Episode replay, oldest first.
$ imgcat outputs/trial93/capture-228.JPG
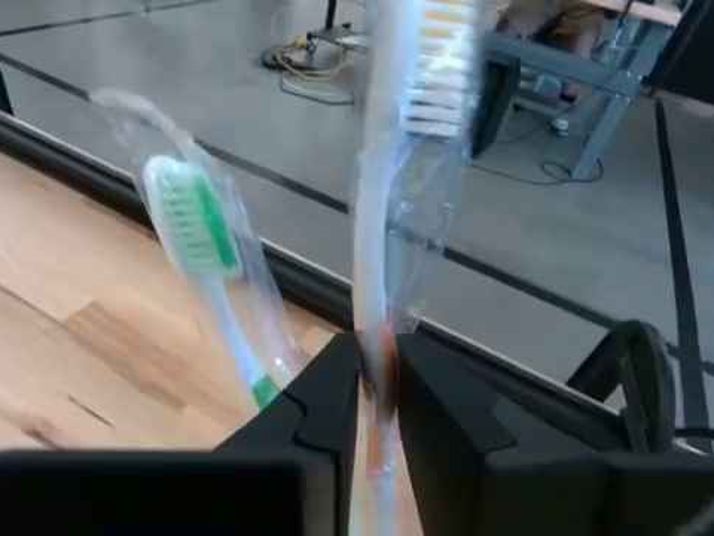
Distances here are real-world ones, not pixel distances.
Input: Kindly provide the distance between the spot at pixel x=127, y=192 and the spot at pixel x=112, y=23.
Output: They're about 3.62 m apart.
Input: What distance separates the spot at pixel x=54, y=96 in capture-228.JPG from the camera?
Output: 2.28 m or so.
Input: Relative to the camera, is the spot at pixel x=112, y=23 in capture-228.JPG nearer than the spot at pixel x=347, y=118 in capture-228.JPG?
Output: No.
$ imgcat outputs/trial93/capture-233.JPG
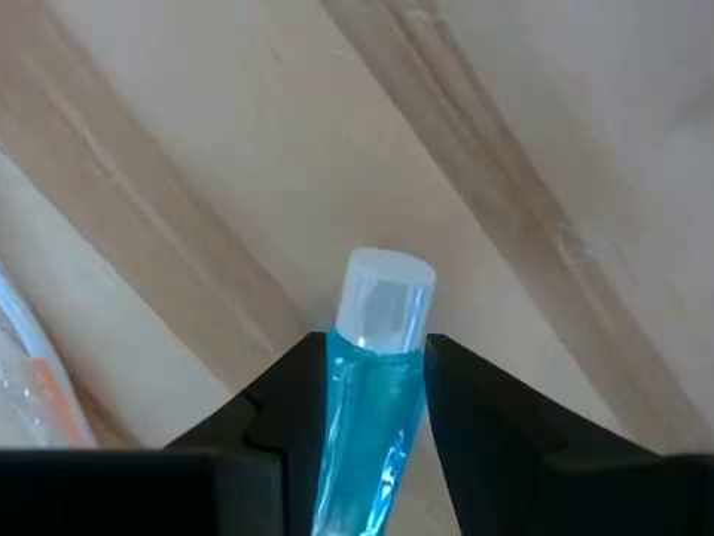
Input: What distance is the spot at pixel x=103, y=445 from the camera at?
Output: It's roughly 0.16 m from the lens.
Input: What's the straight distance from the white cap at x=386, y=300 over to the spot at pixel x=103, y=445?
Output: Approximately 0.11 m.
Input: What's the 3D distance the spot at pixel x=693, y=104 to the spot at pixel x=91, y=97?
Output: I'd say 0.15 m.
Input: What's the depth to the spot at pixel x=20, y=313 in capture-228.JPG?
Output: Roughly 0.26 m.
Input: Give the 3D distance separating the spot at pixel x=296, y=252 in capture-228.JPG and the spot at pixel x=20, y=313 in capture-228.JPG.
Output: Looks like 1.49 m.
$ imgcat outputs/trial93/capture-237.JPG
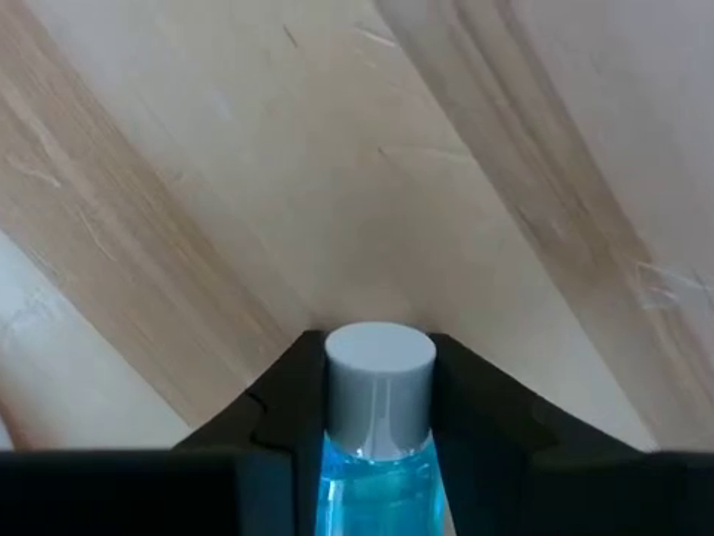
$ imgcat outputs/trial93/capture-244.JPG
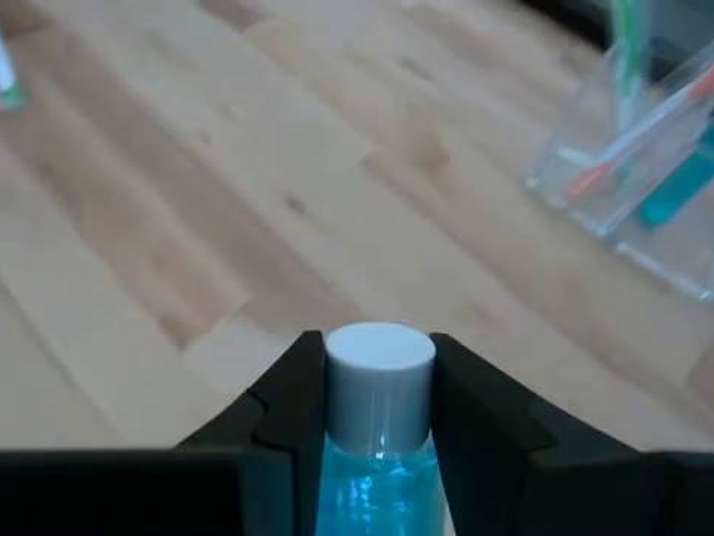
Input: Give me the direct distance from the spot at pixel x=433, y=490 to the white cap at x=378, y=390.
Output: roughly 0.03 m
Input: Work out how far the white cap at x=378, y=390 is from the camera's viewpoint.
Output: Somewhere near 0.09 m.
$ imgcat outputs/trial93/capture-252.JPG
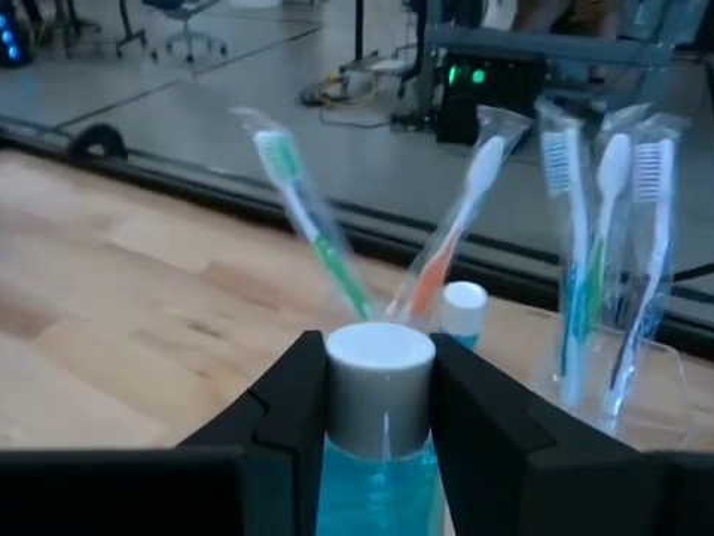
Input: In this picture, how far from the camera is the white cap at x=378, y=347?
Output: About 0.09 m.
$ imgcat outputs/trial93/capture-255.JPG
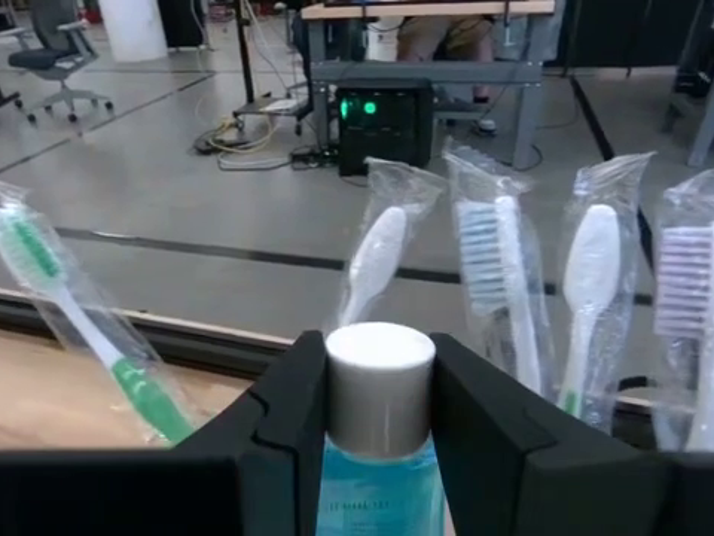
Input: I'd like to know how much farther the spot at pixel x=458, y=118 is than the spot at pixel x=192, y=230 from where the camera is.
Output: That's about 0.71 m.
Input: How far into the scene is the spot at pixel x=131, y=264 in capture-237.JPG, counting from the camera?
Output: It's about 0.10 m away.
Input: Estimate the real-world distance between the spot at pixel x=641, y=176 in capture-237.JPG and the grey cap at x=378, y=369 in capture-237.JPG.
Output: The distance is about 0.07 m.
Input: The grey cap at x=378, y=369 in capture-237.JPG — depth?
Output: It's 0.09 m away.
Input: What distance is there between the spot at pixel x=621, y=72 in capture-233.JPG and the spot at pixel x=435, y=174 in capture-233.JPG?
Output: roughly 0.05 m
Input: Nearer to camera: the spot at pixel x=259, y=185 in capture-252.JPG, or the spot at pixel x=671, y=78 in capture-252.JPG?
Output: I'd say the spot at pixel x=259, y=185 in capture-252.JPG.
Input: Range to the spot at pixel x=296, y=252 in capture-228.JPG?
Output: It's roughly 1.75 m from the lens.
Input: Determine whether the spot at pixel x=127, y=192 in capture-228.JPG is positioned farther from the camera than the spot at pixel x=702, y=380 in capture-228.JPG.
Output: No.
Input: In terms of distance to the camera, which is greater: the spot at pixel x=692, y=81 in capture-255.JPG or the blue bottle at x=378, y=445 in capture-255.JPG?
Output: It's the spot at pixel x=692, y=81 in capture-255.JPG.
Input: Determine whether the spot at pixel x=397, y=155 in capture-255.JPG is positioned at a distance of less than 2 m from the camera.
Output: No.
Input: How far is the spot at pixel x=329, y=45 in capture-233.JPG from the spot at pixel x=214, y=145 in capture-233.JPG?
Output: Roughly 0.04 m.
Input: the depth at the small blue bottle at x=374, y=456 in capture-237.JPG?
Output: Roughly 0.09 m.
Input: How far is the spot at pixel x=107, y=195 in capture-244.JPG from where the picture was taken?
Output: Somewhere near 0.27 m.
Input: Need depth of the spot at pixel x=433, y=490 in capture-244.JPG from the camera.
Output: 0.10 m or so.
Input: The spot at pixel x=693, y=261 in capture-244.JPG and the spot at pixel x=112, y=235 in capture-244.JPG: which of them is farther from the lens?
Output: The spot at pixel x=693, y=261 in capture-244.JPG.
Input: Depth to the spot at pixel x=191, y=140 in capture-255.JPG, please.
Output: Somewhere near 3.42 m.
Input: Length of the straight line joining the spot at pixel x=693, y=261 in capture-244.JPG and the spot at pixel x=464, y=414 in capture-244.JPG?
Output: Just about 0.29 m.
